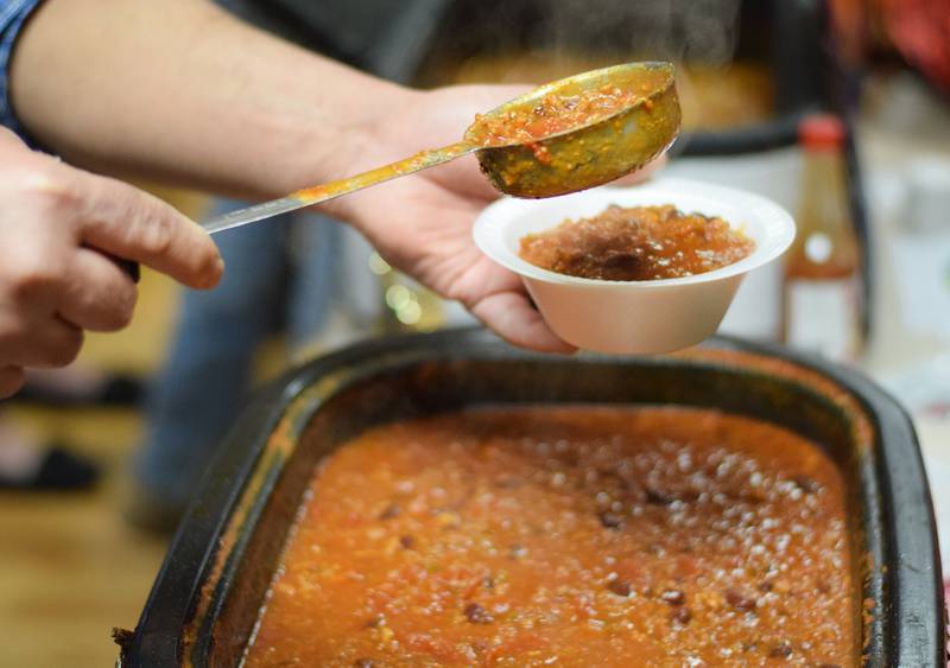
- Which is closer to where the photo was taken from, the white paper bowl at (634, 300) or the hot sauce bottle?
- the white paper bowl
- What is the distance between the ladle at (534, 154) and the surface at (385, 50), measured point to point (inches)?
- 17.9 inches
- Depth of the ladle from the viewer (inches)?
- 29.1 inches
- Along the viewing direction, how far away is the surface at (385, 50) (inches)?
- 45.9 inches
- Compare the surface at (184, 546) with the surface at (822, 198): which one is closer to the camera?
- the surface at (184, 546)
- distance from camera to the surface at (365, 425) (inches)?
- 34.5 inches
